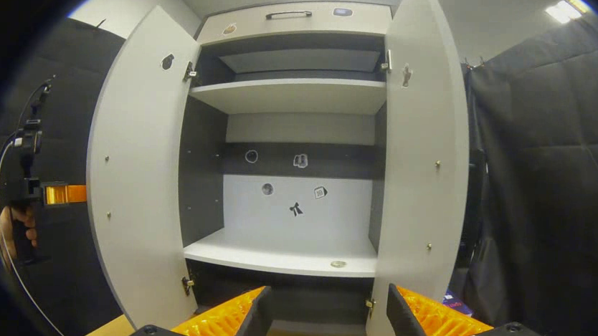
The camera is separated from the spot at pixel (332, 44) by 49.8cm.
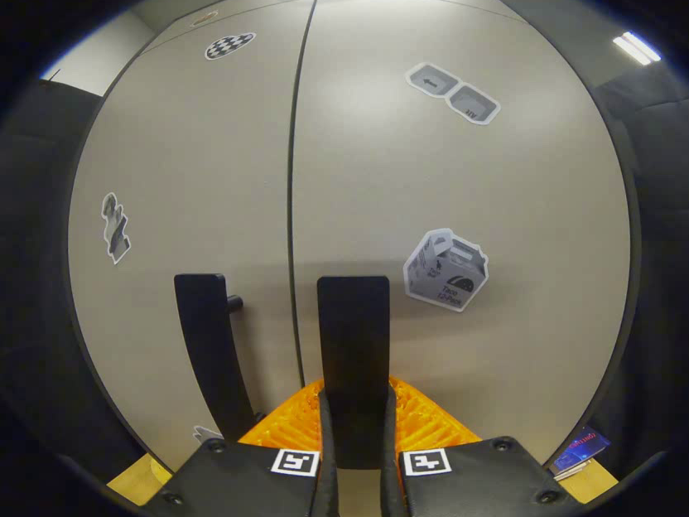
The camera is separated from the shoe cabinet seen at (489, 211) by 15.9cm.
